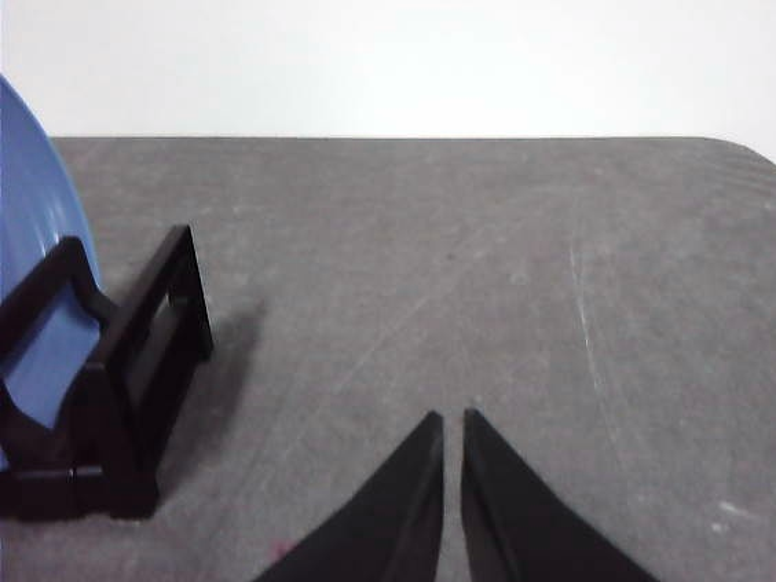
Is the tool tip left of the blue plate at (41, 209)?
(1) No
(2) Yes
(1)
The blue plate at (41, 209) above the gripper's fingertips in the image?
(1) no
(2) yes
(2)
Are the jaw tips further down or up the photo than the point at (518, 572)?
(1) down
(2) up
(2)
